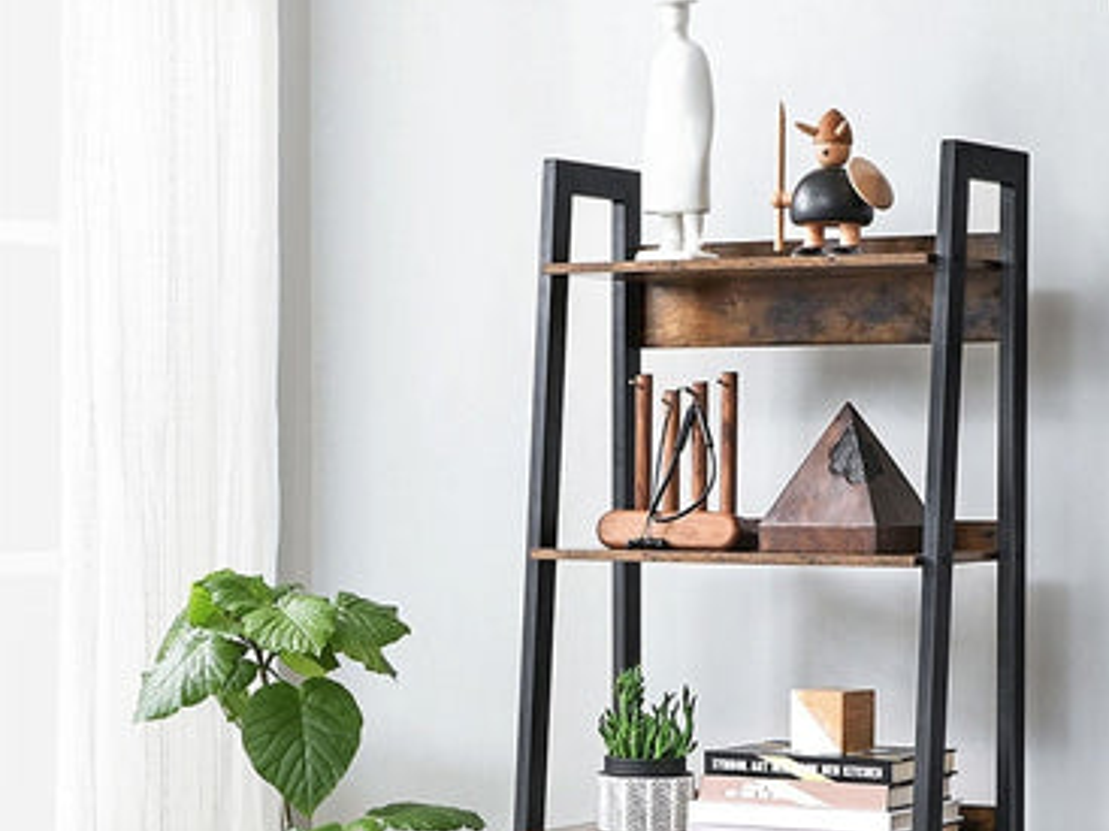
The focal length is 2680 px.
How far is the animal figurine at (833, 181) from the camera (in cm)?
344.3
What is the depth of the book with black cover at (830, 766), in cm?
343.8
